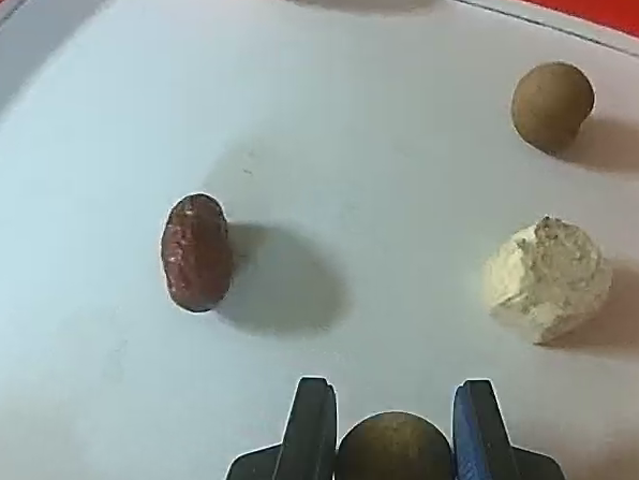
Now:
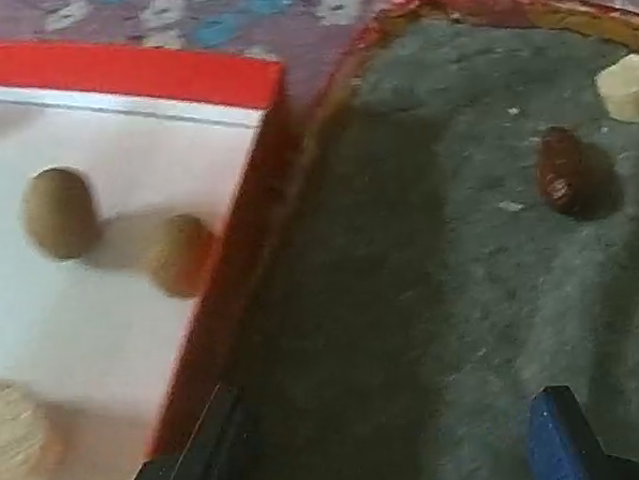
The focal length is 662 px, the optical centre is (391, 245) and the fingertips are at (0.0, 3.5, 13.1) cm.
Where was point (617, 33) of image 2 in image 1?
out of view
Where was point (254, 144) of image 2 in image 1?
out of view
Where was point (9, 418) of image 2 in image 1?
[578, 257]
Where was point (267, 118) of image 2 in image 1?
out of view
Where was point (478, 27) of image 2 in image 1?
out of view
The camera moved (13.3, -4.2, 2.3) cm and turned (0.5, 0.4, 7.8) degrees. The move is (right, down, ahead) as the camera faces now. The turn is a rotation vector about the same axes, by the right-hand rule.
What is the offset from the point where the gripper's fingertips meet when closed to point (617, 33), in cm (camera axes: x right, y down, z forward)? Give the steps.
Match in image 1: out of view, so can't triangulate
Estimated depth ≈ 23.2 cm
Right of the camera ≈ 8.6 cm
Down from the camera ≈ -8.0 cm
Offset = (right, down, depth) - fingertips = (8.6, -8.0, 23.2) - (0.0, 3.5, 13.1) = (8.6, -11.5, 10.1) cm
Between the fingers? no
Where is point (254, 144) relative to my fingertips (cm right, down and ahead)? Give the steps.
Match in image 1: out of view, so can't triangulate
Estimated depth ≈ 16.9 cm
Right of the camera = (x - centre x) · depth / focal length = (254 - 391) · 16.9 / 662 = -3.5 cm
Down from the camera = (y - centre y) · depth / focal length = (144 - 245) · 16.9 / 662 = -2.6 cm
Offset = (right, down, depth) - fingertips = (-3.5, -2.6, 16.9) - (0.0, 3.5, 13.1) = (-3.5, -6.1, 3.8) cm
Between the fingers? no
